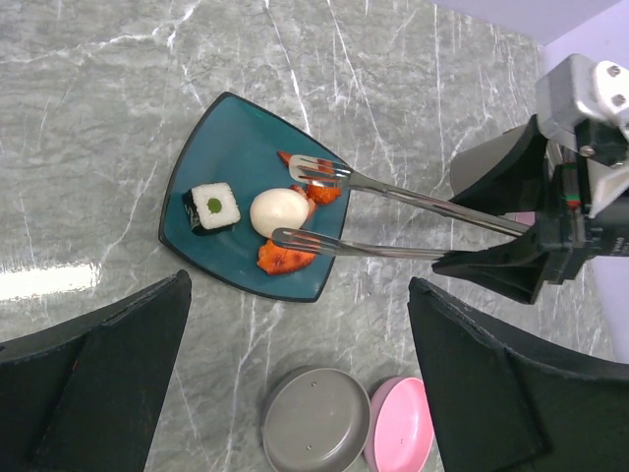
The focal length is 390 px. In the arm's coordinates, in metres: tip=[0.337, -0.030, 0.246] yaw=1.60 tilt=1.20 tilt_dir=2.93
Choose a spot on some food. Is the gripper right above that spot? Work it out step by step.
Food: at (210, 206)
Where the gripper would land: (173, 314)
Gap right in the picture ≈ 0.016 m
Gap up in the picture ≈ 0.094 m
Picture right, in the arm's axes = (cos(yaw), sin(yaw)) = (cos(1.60), sin(1.60)) = (-0.029, 1.000)
Picture up, in the arm's axes = (-sin(yaw), cos(yaw)) = (-1.000, -0.029)
Move = gap right × picture right + gap up × picture up = 0.016 × (-0.029, 1.000) + 0.094 × (-1.000, -0.029) = (-0.094, 0.013) m
Goal = tip + move = (0.337, -0.030) + (-0.094, 0.013) = (0.243, -0.017) m
Distance to move = √((-0.094)² + 0.013²) = 0.095 m
Lined up (within 0.02 m)? 0.095 ≥ 0.02, so no
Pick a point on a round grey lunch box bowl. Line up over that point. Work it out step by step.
Round grey lunch box bowl: at (317, 415)
Where the gripper would land: (173, 314)
Gap right in the picture ≈ 0.149 m
Gap up in the picture ≈ -0.095 m
Picture right, in the arm's axes = (cos(yaw), sin(yaw)) = (cos(1.60), sin(1.60)) = (-0.029, 1.000)
Picture up, in the arm's axes = (-sin(yaw), cos(yaw)) = (-1.000, -0.029)
Move = gap right × picture right + gap up × picture up = 0.149 × (-0.029, 1.000) + (-0.095) × (-1.000, -0.029) = (0.091, 0.152) m
Goal = tip + move = (0.337, -0.030) + (0.091, 0.152) = (0.428, 0.122) m
Distance to move = √(0.091² + 0.152²) = 0.177 m
Lined up before the move (within 0.02 m)? 0.177 ≥ 0.02, so no
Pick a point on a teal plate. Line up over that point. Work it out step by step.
Teal plate: at (232, 147)
Where the gripper would land: (173, 314)
Gap right in the picture ≈ 0.037 m
Gap up in the picture ≈ 0.166 m
Picture right, in the arm's axes = (cos(yaw), sin(yaw)) = (cos(1.60), sin(1.60)) = (-0.029, 1.000)
Picture up, in the arm's axes = (-sin(yaw), cos(yaw)) = (-1.000, -0.029)
Move = gap right × picture right + gap up × picture up = 0.037 × (-0.029, 1.000) + 0.166 × (-1.000, -0.029) = (-0.167, 0.032) m
Goal = tip + move = (0.337, -0.030) + (-0.167, 0.032) = (0.170, 0.002) m
Distance to move = √((-0.167)² + 0.032²) = 0.170 m
Lined up before the move (within 0.02 m)? 0.170 ≥ 0.02, so no
